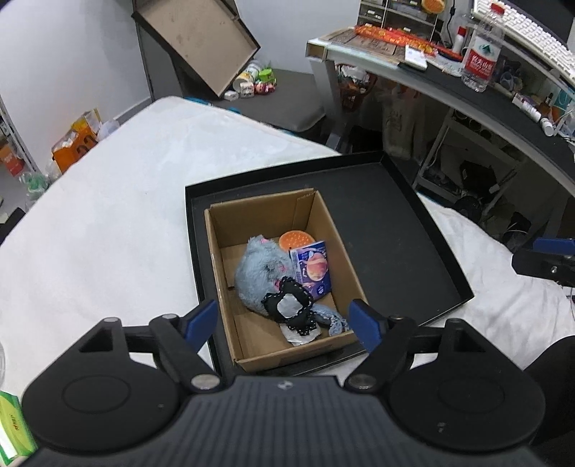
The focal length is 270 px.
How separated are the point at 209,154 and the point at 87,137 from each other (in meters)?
1.06

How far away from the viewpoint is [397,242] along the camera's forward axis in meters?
0.44

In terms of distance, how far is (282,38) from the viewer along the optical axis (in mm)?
836

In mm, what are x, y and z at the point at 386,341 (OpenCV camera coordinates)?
(34, 34, 79)

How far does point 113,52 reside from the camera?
104.9cm

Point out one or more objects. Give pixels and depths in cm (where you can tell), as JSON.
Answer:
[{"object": "desk", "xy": [485, 93], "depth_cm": 39.8}, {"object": "water bottle", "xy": [482, 58]}, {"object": "grey-blue plush toy", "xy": [257, 268], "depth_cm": 32.6}, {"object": "purple packet", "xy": [314, 268], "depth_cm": 35.0}, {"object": "green packet", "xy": [11, 428]}, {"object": "brown cardboard box", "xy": [325, 219], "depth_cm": 35.2}]

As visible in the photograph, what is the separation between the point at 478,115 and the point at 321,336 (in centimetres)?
46.5

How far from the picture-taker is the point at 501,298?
0.38 m

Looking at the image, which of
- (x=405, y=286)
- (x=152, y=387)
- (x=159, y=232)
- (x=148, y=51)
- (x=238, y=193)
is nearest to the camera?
(x=152, y=387)

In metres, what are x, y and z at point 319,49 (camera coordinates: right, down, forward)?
(0.071, -0.376, 0.429)

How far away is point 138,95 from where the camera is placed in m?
1.39

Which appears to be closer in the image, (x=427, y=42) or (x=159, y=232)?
(x=159, y=232)

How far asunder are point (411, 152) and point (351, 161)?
15.49 inches

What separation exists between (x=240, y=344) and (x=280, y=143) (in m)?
0.43

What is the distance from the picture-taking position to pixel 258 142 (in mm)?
574

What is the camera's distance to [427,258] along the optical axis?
42.8 centimetres

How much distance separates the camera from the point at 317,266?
1.160 ft

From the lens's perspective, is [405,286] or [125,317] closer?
[125,317]
